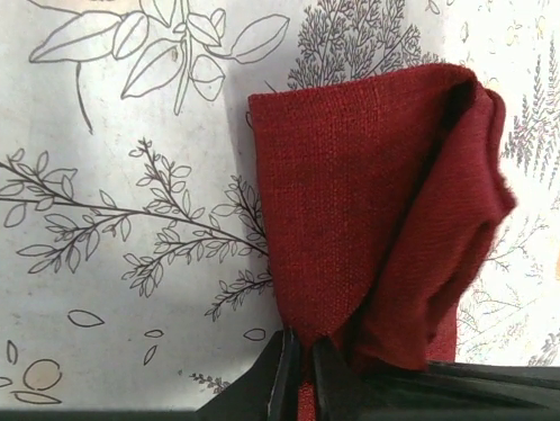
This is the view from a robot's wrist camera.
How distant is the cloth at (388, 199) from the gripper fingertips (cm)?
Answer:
4.9 centimeters.
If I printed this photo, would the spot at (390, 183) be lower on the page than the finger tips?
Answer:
No.
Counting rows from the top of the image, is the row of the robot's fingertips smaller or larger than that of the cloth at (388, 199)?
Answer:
Larger.
